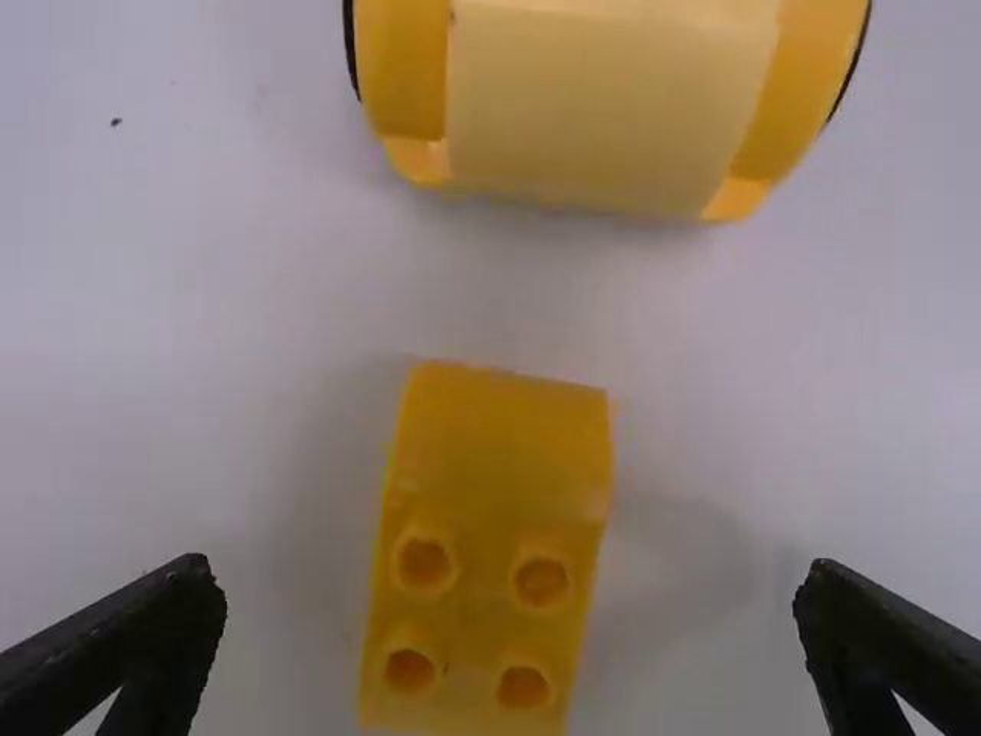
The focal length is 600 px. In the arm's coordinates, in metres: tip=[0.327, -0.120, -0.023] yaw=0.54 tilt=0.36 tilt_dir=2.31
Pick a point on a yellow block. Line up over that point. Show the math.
Yellow block: at (488, 491)
Spot straight below the gripper: (506, 590)
Error right in the image ≈ -0.001 m
Error up in the image ≈ 0.019 m
Image right, in the arm's axes = (cos(yaw), sin(yaw)) = (cos(0.54), sin(0.54)) = (0.858, 0.514)
Image up, in the arm's axes = (-sin(yaw), cos(yaw)) = (-0.514, 0.858)
Move = error right × image right + error up × image up = -0.001 × (0.858, 0.514) + 0.019 × (-0.514, 0.858) = (-0.011, 0.016) m
Goal = tip + move = (0.327, -0.120) + (-0.011, 0.016) = (0.316, -0.104) m
Length of the move = √((-0.011)² + 0.016²) = 0.019 m
Lined up before moving (within 0.02 m)? 0.019 < 0.02, so yes
